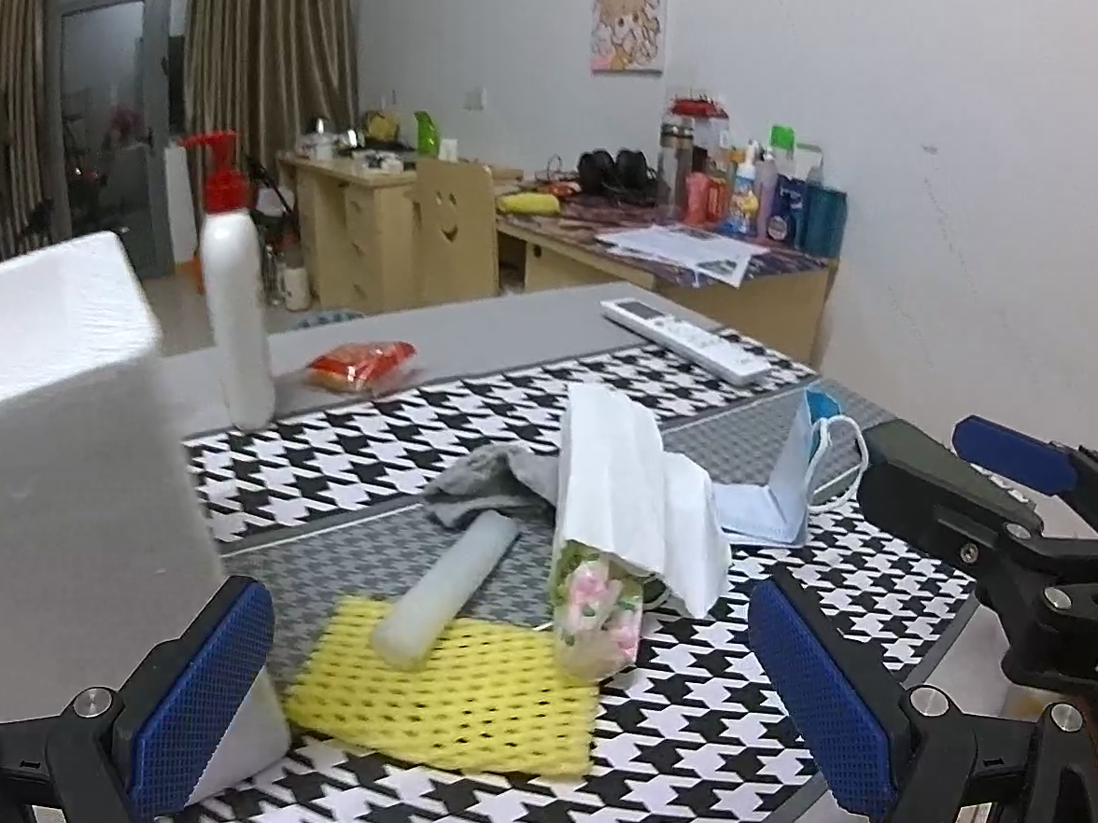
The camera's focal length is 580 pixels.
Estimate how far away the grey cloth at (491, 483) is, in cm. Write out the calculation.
Real size ~ 3.5 cm
Opposite edges: (485, 446), (497, 511)
Apparent size = sqrt((497 - 485)**2 + (511 - 446)**2) = 66 px
Distance = focal length * real size / apparent size = 580 * 3.5 / 66 = 30.8 cm
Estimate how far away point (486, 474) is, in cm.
29.0
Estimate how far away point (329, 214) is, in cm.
244.7
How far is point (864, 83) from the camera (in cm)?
86.1
